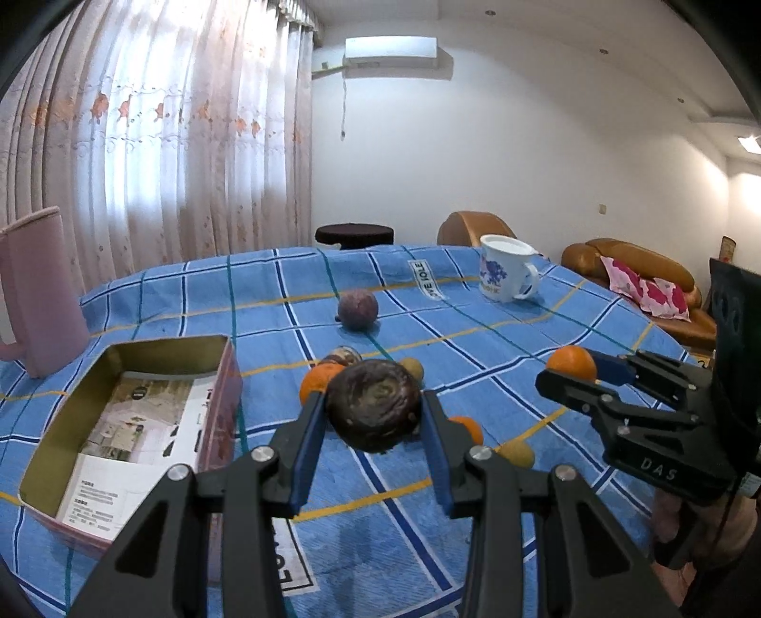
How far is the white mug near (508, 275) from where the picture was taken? 0.436 metres
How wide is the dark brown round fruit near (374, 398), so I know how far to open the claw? 0.038 metres
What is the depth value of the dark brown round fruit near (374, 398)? 0.109 metres
